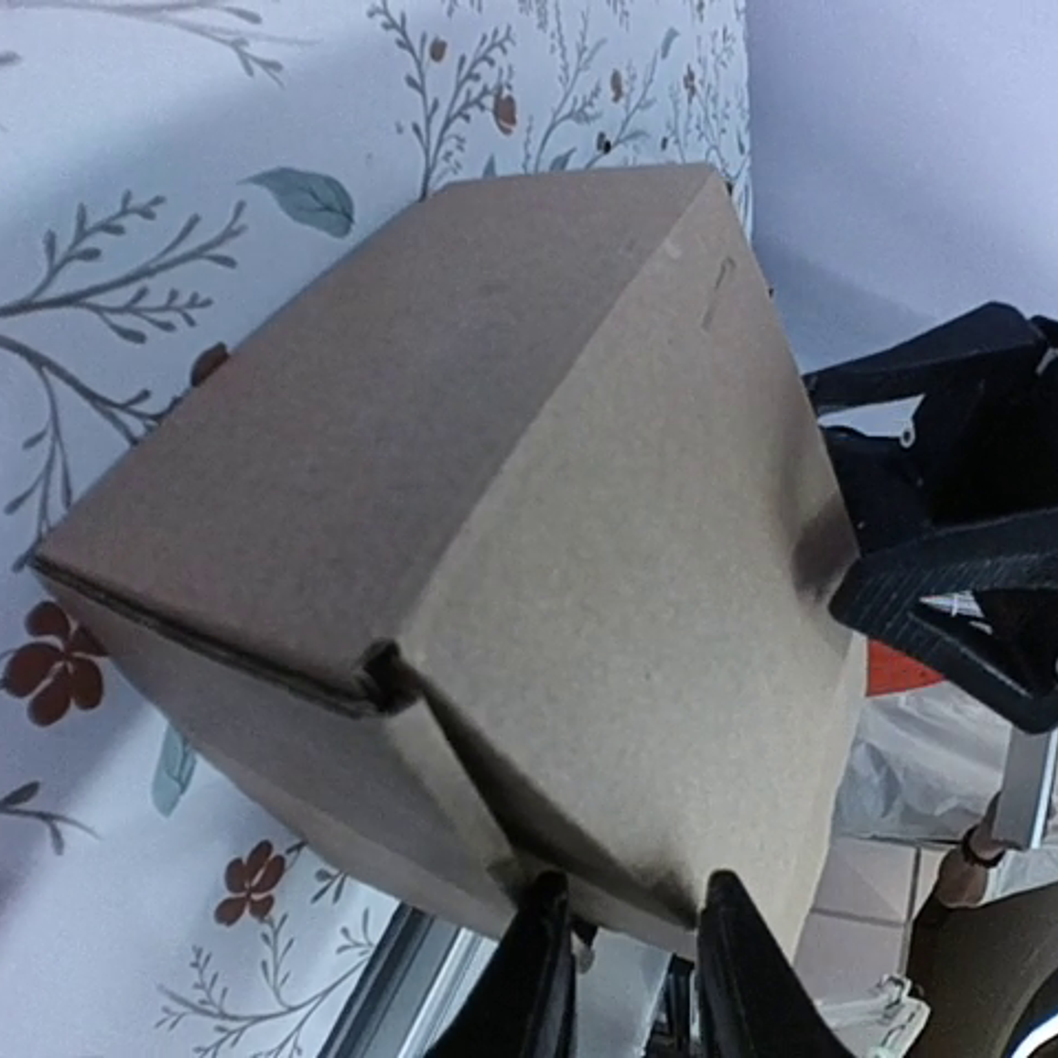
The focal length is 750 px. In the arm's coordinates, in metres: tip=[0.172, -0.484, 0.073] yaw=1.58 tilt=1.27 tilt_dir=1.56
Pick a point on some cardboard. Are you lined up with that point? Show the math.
Cardboard: pixel (472, 571)
Spot straight below the gripper: (630, 905)
Offset right in the picture ≈ -0.007 m
Offset up in the picture ≈ 0.054 m
Picture right, in the arm's axes = (cos(yaw), sin(yaw)) = (cos(1.58), sin(1.58)) = (-0.009, 1.000)
Picture up, in the arm's axes = (-sin(yaw), cos(yaw)) = (-1.000, -0.009)
Move = offset right × picture right + offset up × picture up = -0.007 × (-0.009, 1.000) + 0.054 × (-1.000, -0.009) = (-0.054, -0.007) m
New position = tip + move = (0.172, -0.484) + (-0.054, -0.007) = (0.118, -0.491) m
Distance to move = √((-0.054)² + (-0.007)²) = 0.054 m
Lined up (within 0.02 m)? 0.054 ≥ 0.02, so no
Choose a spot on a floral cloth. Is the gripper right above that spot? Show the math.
Floral cloth: pixel (153, 166)
Spot straight below the gripper: (630, 905)
Offset right in the picture ≈ 0.012 m, ignoring height (the point only appears left of the landing spot because of the viewpoint)
Offset up in the picture ≈ 0.096 m
Picture right, in the arm's axes = (cos(yaw), sin(yaw)) = (cos(1.58), sin(1.58)) = (-0.009, 1.000)
Picture up, in the arm's axes = (-sin(yaw), cos(yaw)) = (-1.000, -0.009)
Move = offset right × picture right + offset up × picture up = 0.012 × (-0.009, 1.000) + 0.096 × (-1.000, -0.009) = (-0.096, 0.011) m
New position = tip + move = (0.172, -0.484) + (-0.096, 0.011) = (0.076, -0.473) m
Distance to move = √((-0.096)² + 0.011²) = 0.097 m
Lined up (within 0.02 m)? 0.097 ≥ 0.02, so no
